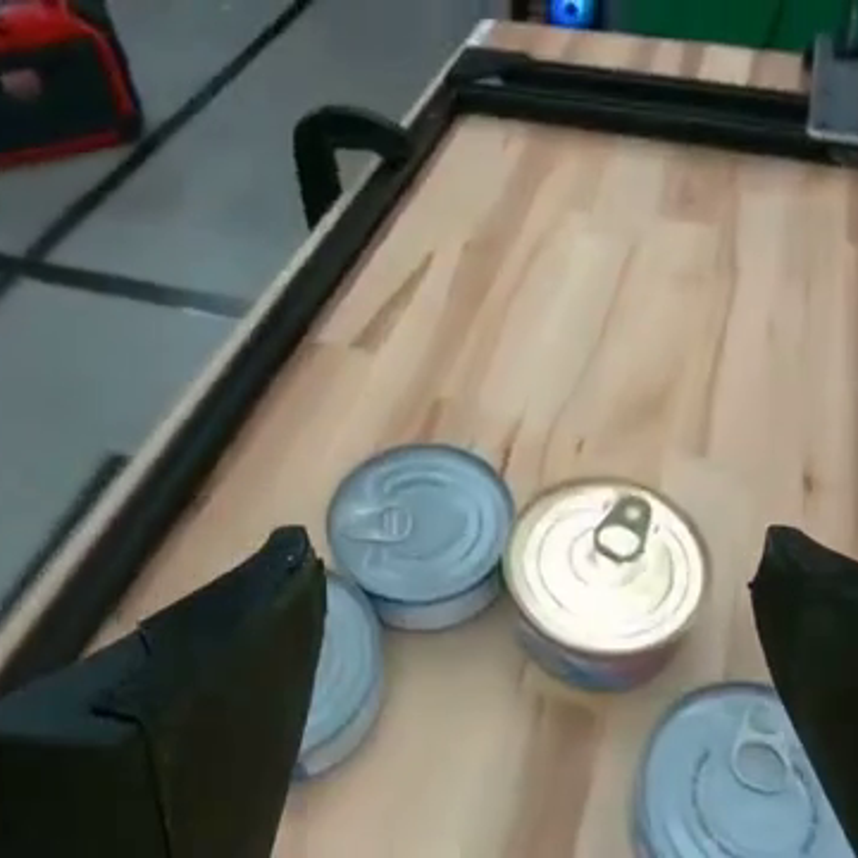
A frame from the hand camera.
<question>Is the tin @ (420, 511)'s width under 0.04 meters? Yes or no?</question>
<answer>no</answer>
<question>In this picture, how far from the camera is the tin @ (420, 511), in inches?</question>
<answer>14.2 inches</answer>
